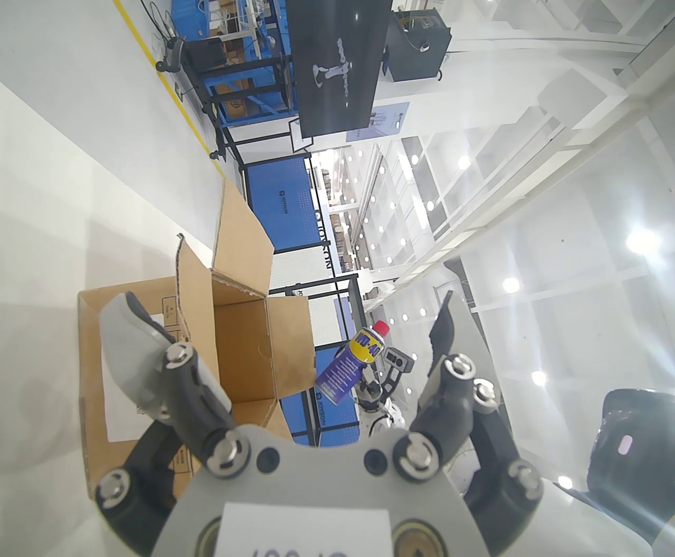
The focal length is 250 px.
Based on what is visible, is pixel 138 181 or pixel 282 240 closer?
pixel 138 181

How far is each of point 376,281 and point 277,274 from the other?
10.869ft

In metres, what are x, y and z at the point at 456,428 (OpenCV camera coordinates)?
(0.035, 0.038, 0.064)

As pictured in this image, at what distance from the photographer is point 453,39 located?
2.722 metres

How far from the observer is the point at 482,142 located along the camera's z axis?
4.220m

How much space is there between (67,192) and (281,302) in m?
0.411

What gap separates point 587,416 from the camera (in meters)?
3.651

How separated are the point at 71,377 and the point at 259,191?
3711 mm

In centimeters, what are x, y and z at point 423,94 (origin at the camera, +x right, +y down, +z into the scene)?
(129.0, -240.6, 310.7)

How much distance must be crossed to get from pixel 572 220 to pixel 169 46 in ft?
18.579

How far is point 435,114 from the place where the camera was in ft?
11.345

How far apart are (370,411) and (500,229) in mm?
5158

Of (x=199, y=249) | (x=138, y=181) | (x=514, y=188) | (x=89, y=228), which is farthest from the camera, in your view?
(x=514, y=188)

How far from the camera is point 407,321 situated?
6.092 metres

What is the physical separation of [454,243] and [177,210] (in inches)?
206.84

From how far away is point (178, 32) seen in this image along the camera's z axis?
2034mm

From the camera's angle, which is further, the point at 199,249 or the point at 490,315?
the point at 490,315

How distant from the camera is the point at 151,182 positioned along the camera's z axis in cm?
154.3

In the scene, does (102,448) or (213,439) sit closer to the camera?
(213,439)

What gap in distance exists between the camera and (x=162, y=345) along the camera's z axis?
83 mm

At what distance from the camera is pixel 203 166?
2436mm

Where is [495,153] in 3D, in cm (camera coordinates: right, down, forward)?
(298.7, -222.5, 419.5)

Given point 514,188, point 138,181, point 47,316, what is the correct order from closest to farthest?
point 47,316 < point 138,181 < point 514,188
